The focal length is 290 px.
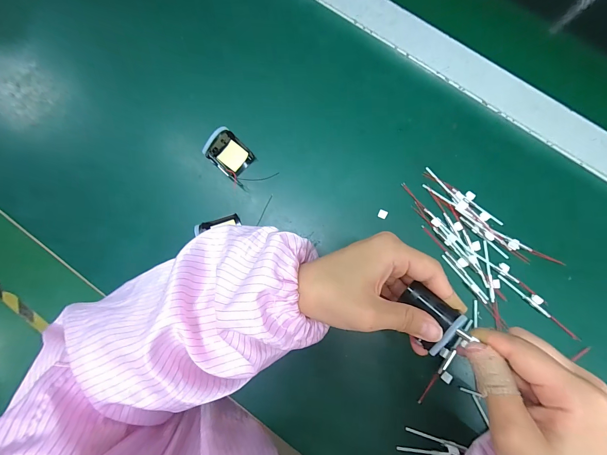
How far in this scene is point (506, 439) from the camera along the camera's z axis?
0.167 m

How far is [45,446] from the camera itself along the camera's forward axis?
0.545 ft

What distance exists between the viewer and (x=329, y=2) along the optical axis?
33.2 centimetres

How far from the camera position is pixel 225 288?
201mm

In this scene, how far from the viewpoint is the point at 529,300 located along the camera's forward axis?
0.934ft

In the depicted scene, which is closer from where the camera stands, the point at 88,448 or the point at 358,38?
the point at 88,448

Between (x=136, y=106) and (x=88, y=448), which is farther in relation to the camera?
(x=136, y=106)

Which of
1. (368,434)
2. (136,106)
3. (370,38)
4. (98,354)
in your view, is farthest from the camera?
(136,106)

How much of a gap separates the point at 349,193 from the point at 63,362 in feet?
0.911

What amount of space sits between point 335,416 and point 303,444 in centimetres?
4.0

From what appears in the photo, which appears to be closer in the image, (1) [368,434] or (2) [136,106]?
(1) [368,434]

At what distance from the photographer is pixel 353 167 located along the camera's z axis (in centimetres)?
31.5

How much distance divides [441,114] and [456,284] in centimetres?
18.1

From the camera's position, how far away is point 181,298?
0.212m

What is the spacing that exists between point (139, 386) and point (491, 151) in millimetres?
381

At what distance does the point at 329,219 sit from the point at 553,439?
0.720 ft

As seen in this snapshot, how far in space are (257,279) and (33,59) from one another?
384mm

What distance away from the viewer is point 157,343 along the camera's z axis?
0.197m

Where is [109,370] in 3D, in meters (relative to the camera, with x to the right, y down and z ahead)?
(-0.132, 0.097, 0.198)

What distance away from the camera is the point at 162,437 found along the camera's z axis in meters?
0.244

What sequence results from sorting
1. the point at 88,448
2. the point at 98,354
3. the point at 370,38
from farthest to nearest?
the point at 370,38 → the point at 98,354 → the point at 88,448

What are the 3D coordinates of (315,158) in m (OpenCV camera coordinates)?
(0.013, -0.076, 0.318)

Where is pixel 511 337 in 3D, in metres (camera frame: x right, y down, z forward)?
(0.132, 0.070, 0.185)
